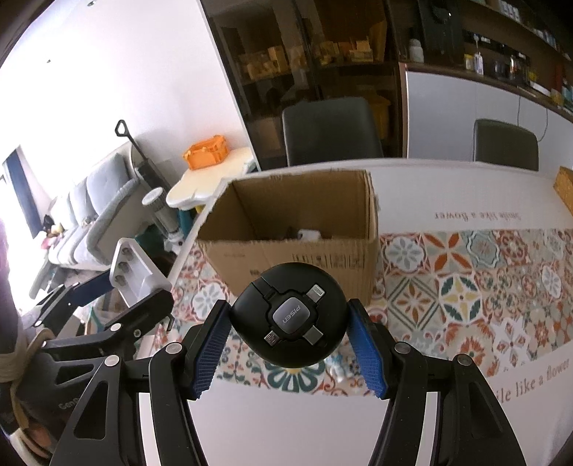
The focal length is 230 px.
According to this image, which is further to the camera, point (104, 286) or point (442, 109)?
point (442, 109)

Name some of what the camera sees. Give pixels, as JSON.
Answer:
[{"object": "round cable reel", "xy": [290, 320]}, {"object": "cardboard box", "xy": [294, 258]}]

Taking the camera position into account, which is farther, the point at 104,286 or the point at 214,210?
the point at 214,210

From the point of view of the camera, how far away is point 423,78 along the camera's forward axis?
684mm

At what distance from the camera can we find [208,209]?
629mm

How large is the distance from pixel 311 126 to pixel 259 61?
1.686ft

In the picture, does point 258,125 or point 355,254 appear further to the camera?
point 258,125

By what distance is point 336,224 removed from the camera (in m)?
0.40

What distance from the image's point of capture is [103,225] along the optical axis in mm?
1303

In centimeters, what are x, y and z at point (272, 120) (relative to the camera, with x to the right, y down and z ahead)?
(-7.9, -63.7, 117.1)

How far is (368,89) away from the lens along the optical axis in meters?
0.96

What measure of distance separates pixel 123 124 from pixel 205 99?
686 millimetres

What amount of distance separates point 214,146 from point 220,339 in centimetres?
151.5

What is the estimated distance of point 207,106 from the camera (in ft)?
4.56

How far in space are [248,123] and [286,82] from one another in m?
0.31

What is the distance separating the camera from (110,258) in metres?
1.39

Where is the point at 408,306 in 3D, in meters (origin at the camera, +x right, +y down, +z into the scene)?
(0.191, 0.112, 0.302)

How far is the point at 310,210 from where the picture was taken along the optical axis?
0.39 meters
